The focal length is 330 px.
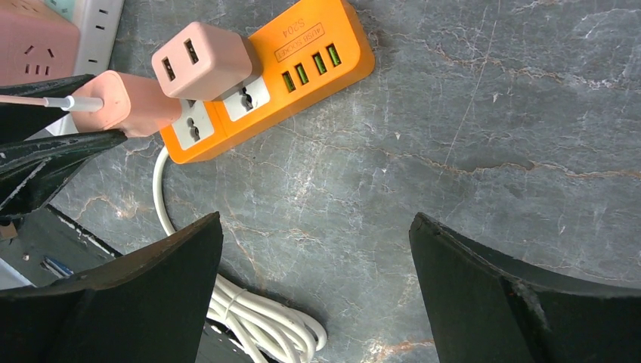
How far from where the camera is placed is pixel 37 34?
0.231m

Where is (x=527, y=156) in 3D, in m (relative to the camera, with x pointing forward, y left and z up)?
(0.181, -0.117, 0.015)

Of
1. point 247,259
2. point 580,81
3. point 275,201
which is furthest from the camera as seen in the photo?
point 247,259

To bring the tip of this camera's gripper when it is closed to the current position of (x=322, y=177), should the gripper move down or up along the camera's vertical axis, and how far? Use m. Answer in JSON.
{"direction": "up", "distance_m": 0.020}

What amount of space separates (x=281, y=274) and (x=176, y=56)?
0.173 metres

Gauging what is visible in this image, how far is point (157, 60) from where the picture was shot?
17.2 cm

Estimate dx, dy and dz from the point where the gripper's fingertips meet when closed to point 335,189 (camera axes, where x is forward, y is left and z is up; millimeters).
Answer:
(80, -13, 12)

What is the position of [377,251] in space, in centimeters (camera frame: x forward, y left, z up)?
(22.6, -4.1, -4.8)

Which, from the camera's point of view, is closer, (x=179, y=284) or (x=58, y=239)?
(x=179, y=284)

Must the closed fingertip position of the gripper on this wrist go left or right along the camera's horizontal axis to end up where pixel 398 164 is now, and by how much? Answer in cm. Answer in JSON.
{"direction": "right", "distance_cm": 5.3}

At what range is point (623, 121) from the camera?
163 mm

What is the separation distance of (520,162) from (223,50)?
17.3 cm

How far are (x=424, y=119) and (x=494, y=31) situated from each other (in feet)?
0.192

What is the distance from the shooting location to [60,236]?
36.8 cm

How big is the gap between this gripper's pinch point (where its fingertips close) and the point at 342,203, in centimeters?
8.2

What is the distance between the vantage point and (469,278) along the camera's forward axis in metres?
0.091

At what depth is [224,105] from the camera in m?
0.214

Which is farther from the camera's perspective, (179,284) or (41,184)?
(41,184)

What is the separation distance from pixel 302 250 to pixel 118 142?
0.142m

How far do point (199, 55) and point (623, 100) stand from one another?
0.696 feet

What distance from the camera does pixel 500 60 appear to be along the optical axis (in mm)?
177

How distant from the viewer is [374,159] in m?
0.215

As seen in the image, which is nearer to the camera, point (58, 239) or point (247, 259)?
point (247, 259)

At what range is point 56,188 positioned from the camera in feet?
0.654

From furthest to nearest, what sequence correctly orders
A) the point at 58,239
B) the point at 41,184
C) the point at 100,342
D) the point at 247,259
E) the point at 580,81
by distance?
1. the point at 58,239
2. the point at 247,259
3. the point at 41,184
4. the point at 580,81
5. the point at 100,342

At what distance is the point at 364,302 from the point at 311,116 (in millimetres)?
140

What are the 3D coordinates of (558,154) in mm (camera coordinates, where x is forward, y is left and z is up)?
(175, -130, 15)
